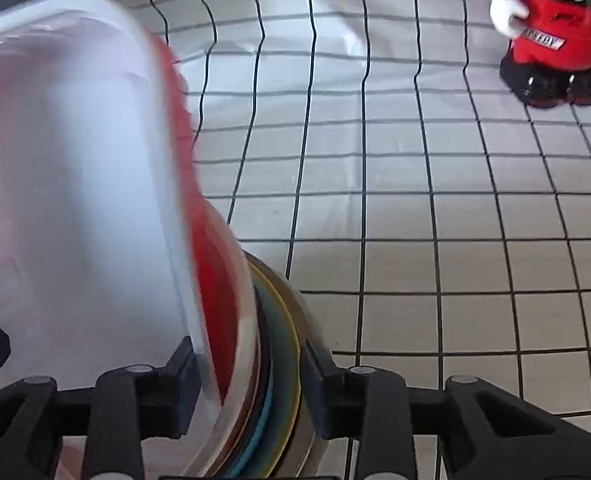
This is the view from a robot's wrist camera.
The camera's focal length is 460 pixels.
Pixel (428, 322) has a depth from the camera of 26.8 cm.
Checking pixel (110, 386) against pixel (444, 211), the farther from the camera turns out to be pixel (444, 211).
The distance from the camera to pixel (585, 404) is 22.1 cm.
